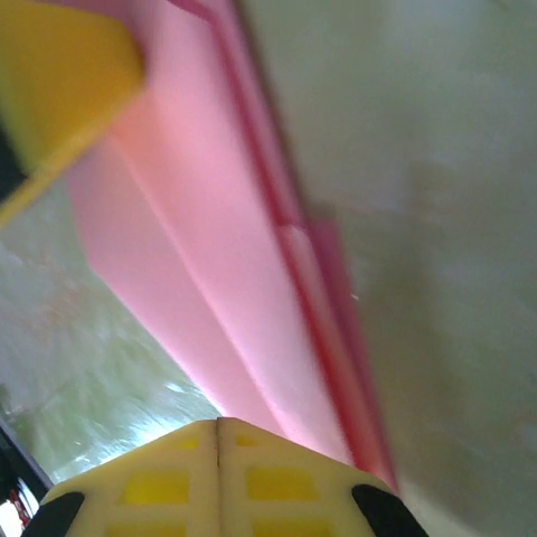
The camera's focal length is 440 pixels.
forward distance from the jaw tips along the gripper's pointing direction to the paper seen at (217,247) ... 29 millimeters.
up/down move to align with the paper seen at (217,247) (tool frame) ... 32 millimeters up.
